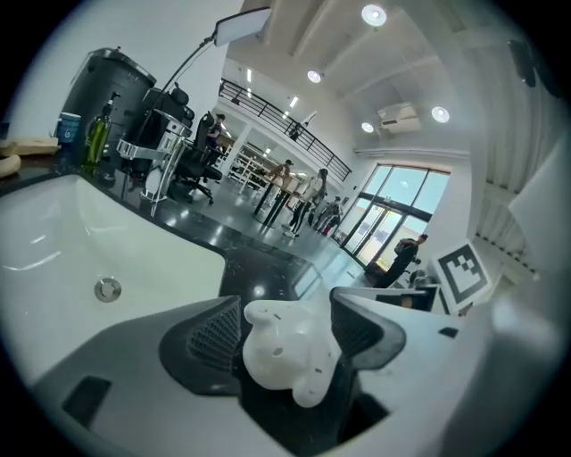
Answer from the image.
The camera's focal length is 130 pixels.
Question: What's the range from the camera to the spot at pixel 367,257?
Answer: 4.78 meters

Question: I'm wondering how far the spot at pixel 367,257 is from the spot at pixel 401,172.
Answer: 3.92 meters

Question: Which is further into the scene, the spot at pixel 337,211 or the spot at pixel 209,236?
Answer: The spot at pixel 337,211

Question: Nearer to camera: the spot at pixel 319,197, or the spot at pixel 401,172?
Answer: The spot at pixel 319,197

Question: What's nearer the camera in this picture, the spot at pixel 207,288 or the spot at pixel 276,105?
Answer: The spot at pixel 207,288

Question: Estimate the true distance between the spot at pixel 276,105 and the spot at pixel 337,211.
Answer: 5.39 meters

